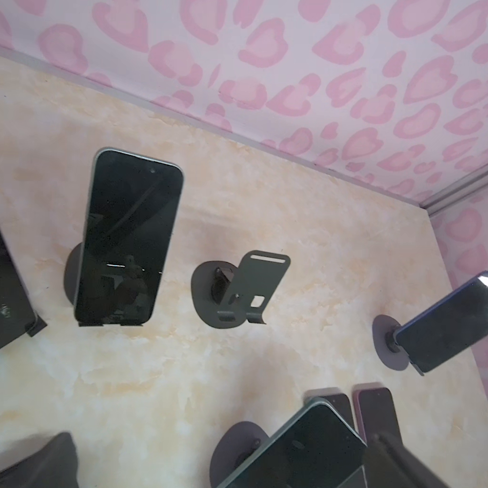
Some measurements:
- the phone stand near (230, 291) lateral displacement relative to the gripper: right by 1.4 cm
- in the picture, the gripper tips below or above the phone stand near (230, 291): below
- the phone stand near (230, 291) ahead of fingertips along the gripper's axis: 22.6 cm
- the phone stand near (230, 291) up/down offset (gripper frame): down by 8.2 cm
